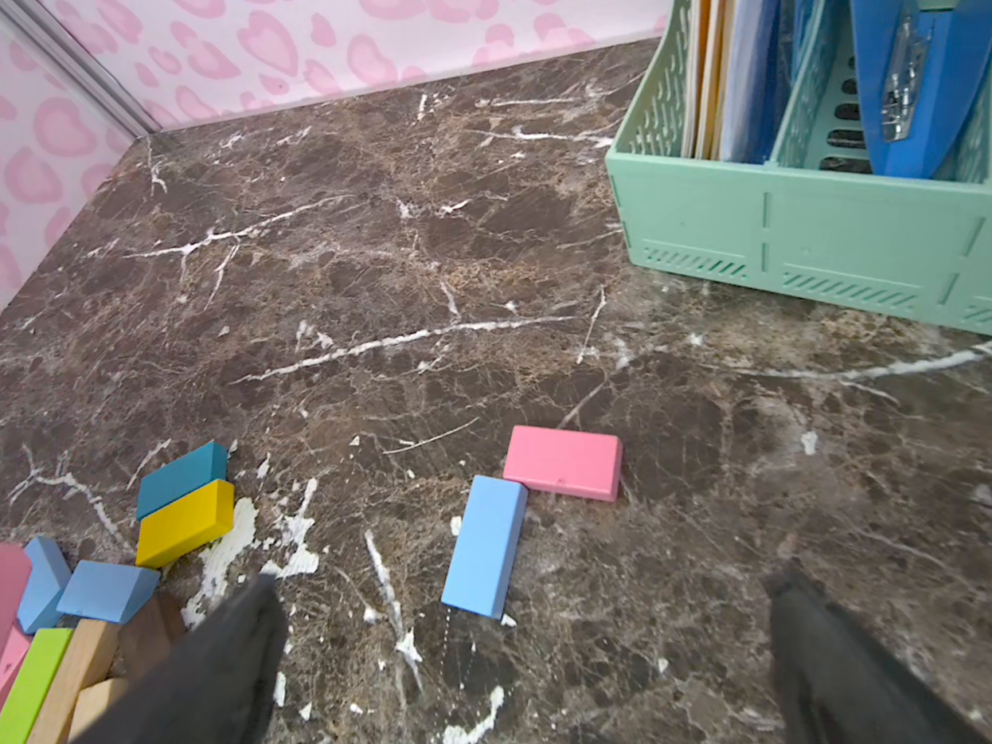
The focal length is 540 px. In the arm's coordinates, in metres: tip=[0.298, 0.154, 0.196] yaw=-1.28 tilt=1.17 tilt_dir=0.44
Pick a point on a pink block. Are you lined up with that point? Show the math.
Pink block: at (562, 462)
Spot straight below the gripper: (665, 698)
Gap right in the picture: about -0.036 m
Gap up in the picture: about 0.095 m
Picture right, in the arm's axes = (cos(yaw), sin(yaw)) = (cos(-1.28), sin(-1.28)) = (0.287, -0.958)
Picture up, in the arm's axes = (-sin(yaw), cos(yaw)) = (0.958, 0.287)
Move = gap right * picture right + gap up * picture up = -0.036 * (0.287, -0.958) + 0.095 * (0.958, 0.287) = (0.081, 0.062) m
Target = tip + move = (0.298, 0.154) + (0.081, 0.062) = (0.379, 0.216) m
Length of the move = sqrt(0.081^2 + 0.062^2) = 0.102 m
Lined up (within 0.02 m)? 0.102 >= 0.02, so no
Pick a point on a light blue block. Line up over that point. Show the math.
Light blue block: at (47, 565)
Spot straight below the gripper: (665, 698)
Gap right in the picture: about -0.405 m
Gap up in the picture: about 0.074 m
Picture right, in the arm's axes = (cos(yaw), sin(yaw)) = (cos(-1.28), sin(-1.28)) = (0.287, -0.958)
Picture up, in the arm's axes = (-sin(yaw), cos(yaw)) = (0.958, 0.287)
Move = gap right * picture right + gap up * picture up = -0.405 * (0.287, -0.958) + 0.074 * (0.958, 0.287) = (-0.045, 0.409) m
Target = tip + move = (0.298, 0.154) + (-0.045, 0.409) = (0.253, 0.563) m
Length of the move = sqrt((-0.045)^2 + 0.409^2) = 0.411 m
Lined up before the move (within 0.02 m)? 0.411 >= 0.02, so no
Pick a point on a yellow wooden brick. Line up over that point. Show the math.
Yellow wooden brick: at (190, 522)
Spot straight below the gripper: (665, 698)
Gap right in the picture: about -0.285 m
Gap up in the picture: about 0.090 m
Picture right, in the arm's axes = (cos(yaw), sin(yaw)) = (cos(-1.28), sin(-1.28)) = (0.287, -0.958)
Picture up, in the arm's axes = (-sin(yaw), cos(yaw)) = (0.958, 0.287)
Move = gap right * picture right + gap up * picture up = -0.285 * (0.287, -0.958) + 0.090 * (0.958, 0.287) = (0.004, 0.299) m
Target = tip + move = (0.298, 0.154) + (0.004, 0.299) = (0.302, 0.453) m
Length of the move = sqrt(0.004^2 + 0.299^2) = 0.299 m
Lined up before the move (within 0.02 m)? 0.299 >= 0.02, so no
